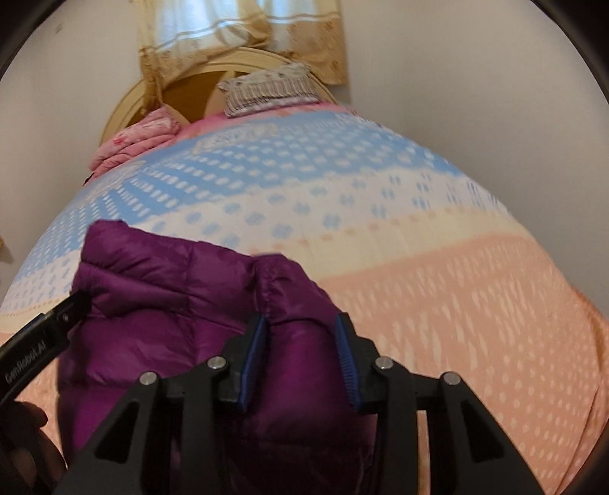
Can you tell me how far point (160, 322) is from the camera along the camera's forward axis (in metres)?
0.098

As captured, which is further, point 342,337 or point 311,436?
point 342,337

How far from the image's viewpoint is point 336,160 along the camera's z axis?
1.543ft

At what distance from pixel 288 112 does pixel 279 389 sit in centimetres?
120.2

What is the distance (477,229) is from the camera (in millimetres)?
270

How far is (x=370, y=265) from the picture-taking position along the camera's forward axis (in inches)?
9.92

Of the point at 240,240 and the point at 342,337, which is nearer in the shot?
the point at 342,337

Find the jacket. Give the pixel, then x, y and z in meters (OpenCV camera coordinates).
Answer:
[171, 286], at (-0.060, 0.013, 0.100)

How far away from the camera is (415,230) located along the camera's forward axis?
0.282m

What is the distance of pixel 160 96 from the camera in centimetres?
109.2

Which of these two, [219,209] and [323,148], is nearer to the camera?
[219,209]

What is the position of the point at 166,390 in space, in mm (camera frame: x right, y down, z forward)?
(-44, 44, 61)

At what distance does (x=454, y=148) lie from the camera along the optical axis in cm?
106.1

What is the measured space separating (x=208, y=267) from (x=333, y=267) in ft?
0.567

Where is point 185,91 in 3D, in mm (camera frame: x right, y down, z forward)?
(-749, -1133, 1140)

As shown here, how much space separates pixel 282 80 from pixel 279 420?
154.8 cm

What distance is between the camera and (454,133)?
39.49 inches

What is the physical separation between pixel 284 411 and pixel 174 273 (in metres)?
0.078
